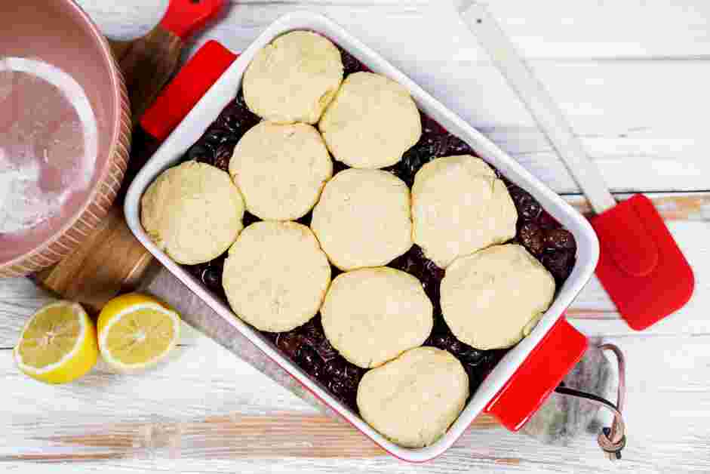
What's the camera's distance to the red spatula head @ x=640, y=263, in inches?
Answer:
around 31.0 in
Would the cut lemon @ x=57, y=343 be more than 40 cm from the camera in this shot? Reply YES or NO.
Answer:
YES
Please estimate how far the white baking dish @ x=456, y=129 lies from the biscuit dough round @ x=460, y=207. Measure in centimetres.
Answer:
around 6.0 cm
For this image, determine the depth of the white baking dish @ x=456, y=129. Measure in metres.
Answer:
around 0.739 m
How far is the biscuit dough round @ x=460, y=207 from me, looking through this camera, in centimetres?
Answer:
around 71.9 cm
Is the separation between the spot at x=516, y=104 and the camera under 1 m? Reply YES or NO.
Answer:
YES
